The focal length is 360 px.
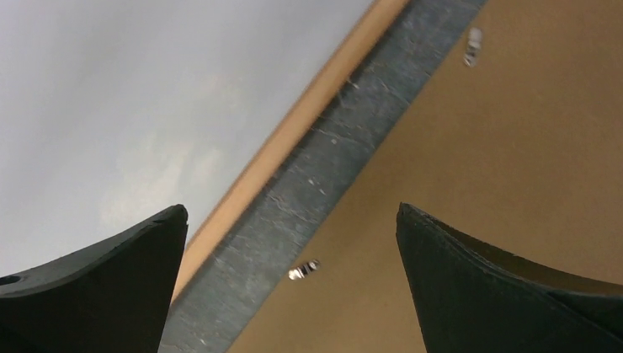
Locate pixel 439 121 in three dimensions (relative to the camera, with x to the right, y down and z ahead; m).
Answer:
(0.086, -0.037, 0.250)

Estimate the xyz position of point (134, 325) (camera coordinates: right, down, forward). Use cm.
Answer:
(-5.0, 4.2, 9.9)

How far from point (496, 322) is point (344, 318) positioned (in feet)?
0.693

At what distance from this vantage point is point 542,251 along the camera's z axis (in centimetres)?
26.3

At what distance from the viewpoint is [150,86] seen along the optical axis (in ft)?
0.827

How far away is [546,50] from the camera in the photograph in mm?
242

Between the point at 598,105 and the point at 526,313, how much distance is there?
9.56 inches

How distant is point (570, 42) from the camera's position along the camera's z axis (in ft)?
0.790

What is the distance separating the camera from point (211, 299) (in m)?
0.277

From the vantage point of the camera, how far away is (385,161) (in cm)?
25.5

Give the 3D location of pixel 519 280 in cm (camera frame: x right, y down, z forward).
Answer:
(4.1, 2.1, 7.4)

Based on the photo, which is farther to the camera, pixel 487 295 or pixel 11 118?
pixel 11 118

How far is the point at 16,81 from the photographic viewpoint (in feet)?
0.834

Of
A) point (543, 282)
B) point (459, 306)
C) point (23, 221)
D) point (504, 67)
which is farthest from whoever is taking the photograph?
point (23, 221)

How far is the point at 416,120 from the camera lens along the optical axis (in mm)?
251

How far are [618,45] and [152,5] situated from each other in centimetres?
30.9

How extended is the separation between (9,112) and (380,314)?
0.315 metres

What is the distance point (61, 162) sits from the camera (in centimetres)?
26.3

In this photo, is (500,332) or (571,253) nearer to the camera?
(500,332)

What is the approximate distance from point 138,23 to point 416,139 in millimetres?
210

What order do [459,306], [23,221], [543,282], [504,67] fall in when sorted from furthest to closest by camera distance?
1. [23,221]
2. [504,67]
3. [459,306]
4. [543,282]

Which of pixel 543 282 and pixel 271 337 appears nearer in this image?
pixel 543 282

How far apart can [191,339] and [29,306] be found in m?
0.252
